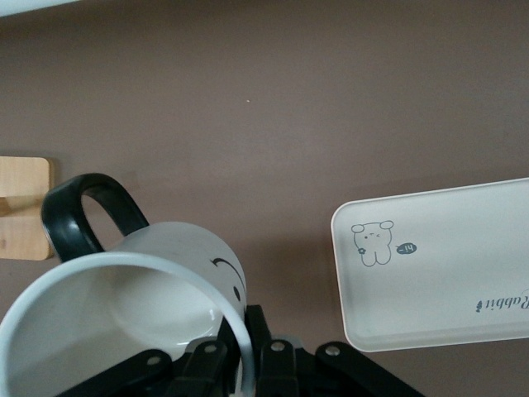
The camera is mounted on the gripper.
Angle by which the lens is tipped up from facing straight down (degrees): 6 degrees
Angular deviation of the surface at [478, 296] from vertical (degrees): 89 degrees
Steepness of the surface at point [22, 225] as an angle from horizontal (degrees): 0 degrees
